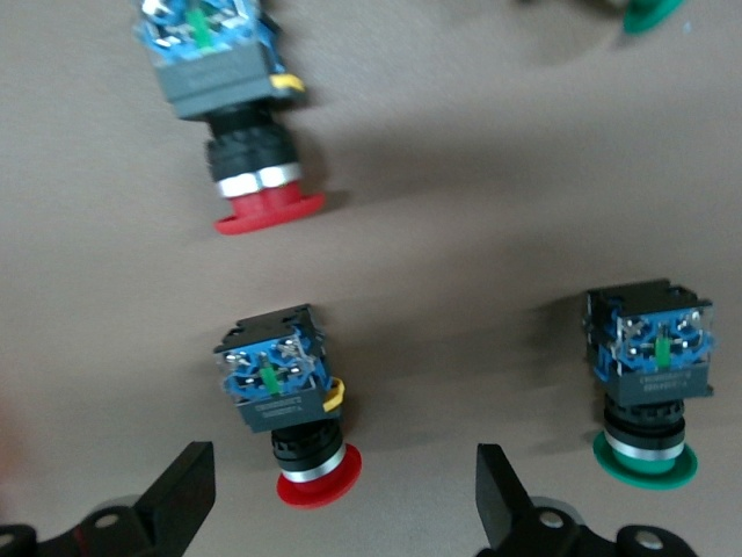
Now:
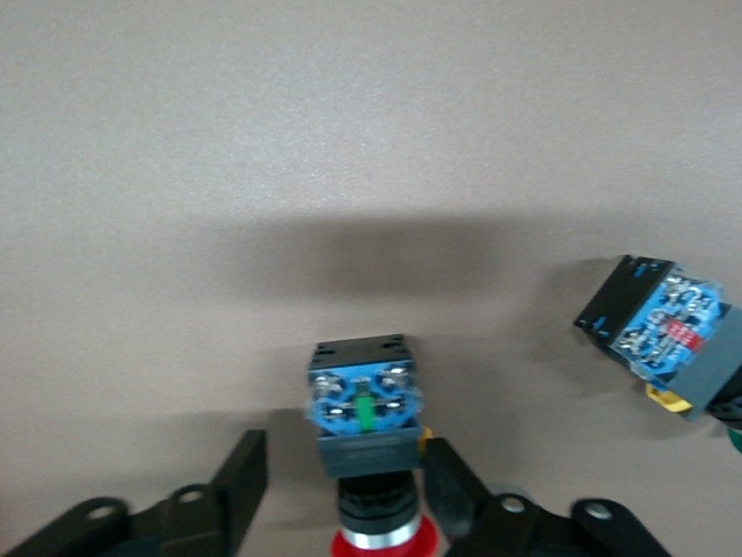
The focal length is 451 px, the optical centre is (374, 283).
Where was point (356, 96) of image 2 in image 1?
out of view
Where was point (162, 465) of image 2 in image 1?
[45, 201]
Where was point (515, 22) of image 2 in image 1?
out of view
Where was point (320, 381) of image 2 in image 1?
moved
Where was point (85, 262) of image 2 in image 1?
out of view
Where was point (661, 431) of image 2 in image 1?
[555, 61]
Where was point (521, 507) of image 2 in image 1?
on the gripper
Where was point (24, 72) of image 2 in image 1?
out of view
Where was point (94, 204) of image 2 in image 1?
out of view
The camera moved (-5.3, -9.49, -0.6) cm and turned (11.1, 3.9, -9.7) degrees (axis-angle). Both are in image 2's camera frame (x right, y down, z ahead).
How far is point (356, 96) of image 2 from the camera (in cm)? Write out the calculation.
In image 1: out of view, so can't triangulate
Estimated depth ≈ 15.6 cm
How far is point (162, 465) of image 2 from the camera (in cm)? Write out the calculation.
In image 1: (45, 201)
Lens distortion: small
With the camera's turn undone = (45, 201) rotated by (-11.1, -3.9, 9.7) degrees = (18, 229)
Parallax in y = 229 − 465 = -236 px
Pixels from centre = 229 − 283 = -54 px
Depth = (focal length × move down − pixels from centre × move ahead) ÷ parallax = (451 × (-9.49) − (-54) × (-0.6)) ÷ (-236) = (-4279.99 − 32.4) ÷ (-236) = -4312.39 ÷ (-236) = 18.3 cm
